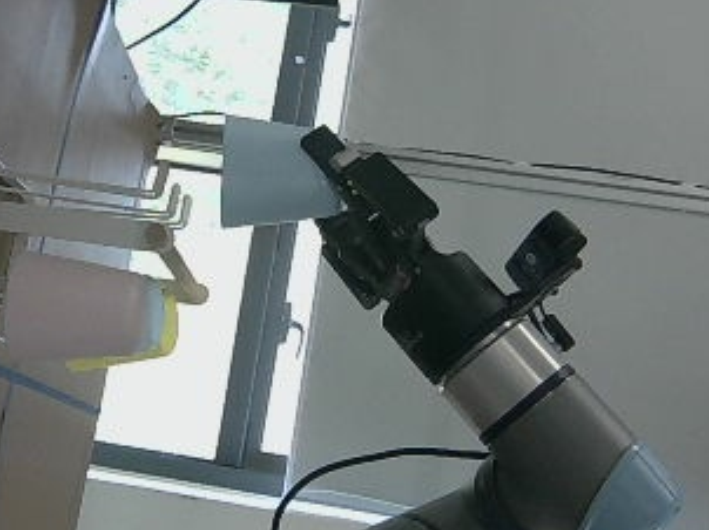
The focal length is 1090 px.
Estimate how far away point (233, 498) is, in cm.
253.5
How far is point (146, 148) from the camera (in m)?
1.418
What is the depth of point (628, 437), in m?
0.664
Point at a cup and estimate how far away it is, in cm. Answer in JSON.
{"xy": [273, 184], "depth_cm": 75.4}
